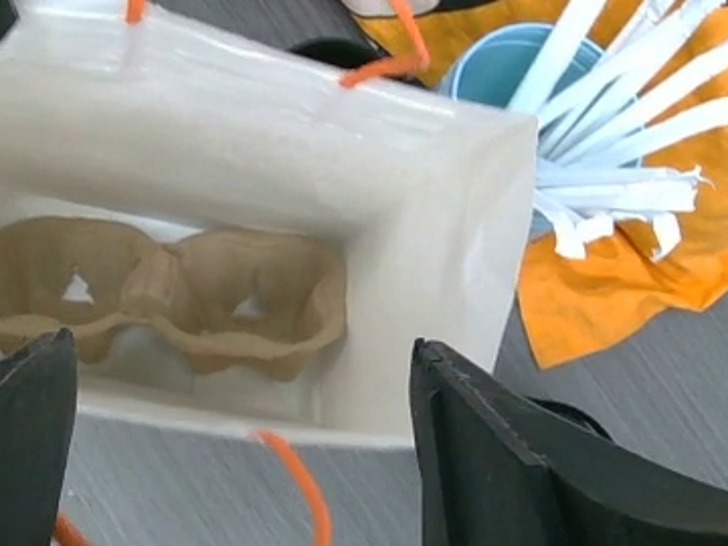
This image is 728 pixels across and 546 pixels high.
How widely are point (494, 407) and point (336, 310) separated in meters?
0.314

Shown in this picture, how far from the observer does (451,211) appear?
31.4 cm

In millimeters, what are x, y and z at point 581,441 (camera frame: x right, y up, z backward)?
(25, -20, -97)

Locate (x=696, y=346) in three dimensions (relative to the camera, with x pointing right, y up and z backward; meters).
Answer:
(0.233, -0.052, -0.595)

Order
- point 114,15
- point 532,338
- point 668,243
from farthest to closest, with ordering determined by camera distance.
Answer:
point 532,338, point 668,243, point 114,15

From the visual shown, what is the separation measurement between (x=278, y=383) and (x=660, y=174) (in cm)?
22.5

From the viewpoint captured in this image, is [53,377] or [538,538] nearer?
[538,538]

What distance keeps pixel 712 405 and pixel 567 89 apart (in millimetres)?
278

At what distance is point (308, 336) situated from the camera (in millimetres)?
425

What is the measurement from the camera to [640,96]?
0.429m

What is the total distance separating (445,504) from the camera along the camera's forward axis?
0.124 metres

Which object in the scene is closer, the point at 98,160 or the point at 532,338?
the point at 98,160

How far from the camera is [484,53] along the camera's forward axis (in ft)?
1.381

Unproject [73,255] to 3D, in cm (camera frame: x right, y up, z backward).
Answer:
(-17.6, 1.0, -46.2)

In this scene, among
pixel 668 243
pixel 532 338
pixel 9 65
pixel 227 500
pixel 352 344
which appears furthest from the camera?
pixel 532 338

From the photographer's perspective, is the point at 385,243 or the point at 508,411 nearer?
the point at 508,411

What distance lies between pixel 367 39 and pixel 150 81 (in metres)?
0.284

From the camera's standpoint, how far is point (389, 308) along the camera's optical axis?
14.38 inches

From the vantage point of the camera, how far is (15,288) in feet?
1.427

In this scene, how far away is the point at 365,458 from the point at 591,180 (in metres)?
0.220

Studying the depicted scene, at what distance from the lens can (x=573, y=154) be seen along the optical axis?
44.8cm

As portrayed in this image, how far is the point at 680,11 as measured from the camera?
386 mm

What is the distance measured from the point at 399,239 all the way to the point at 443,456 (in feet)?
0.797
